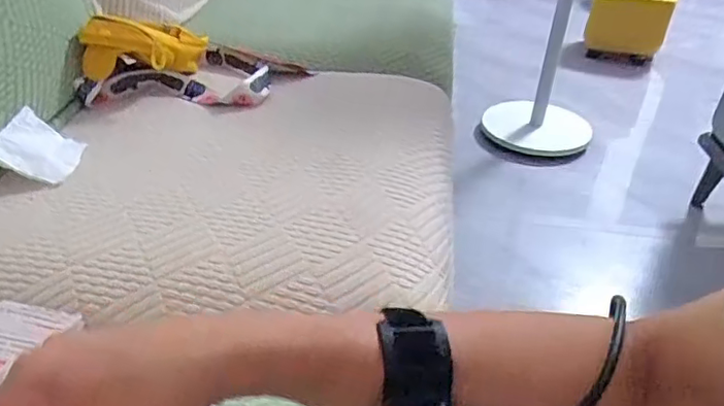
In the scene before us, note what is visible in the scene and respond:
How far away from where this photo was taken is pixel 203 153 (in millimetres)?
693

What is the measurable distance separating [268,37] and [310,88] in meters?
0.459

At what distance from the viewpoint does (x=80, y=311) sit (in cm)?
50.2

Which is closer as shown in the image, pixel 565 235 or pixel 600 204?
pixel 565 235

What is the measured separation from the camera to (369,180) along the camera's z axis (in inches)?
25.60

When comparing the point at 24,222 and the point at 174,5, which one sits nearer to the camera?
the point at 24,222

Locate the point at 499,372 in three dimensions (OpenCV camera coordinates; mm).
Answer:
(73, 90, 321)

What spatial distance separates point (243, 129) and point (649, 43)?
2.218 m

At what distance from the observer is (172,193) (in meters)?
0.625

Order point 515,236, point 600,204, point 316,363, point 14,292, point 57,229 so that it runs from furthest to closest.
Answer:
point 600,204 > point 515,236 > point 57,229 > point 14,292 > point 316,363

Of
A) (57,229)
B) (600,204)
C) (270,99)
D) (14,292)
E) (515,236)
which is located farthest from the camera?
(600,204)

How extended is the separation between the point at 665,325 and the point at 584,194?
4.001 ft

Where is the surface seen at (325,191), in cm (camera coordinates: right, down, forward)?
(-3.9, -1.2, 63.0)

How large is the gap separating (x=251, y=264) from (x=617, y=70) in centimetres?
197.3

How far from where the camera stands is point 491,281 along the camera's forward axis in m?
1.209

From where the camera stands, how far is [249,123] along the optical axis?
76.0 cm

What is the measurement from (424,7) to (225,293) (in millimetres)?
876

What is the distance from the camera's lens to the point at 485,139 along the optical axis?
5.240ft

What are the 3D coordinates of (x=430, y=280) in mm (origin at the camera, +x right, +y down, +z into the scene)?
(62, 71, 548)

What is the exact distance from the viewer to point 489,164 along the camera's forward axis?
4.956ft

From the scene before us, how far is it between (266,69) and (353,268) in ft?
1.401

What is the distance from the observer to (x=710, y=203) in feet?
4.782

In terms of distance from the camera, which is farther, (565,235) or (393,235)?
(565,235)
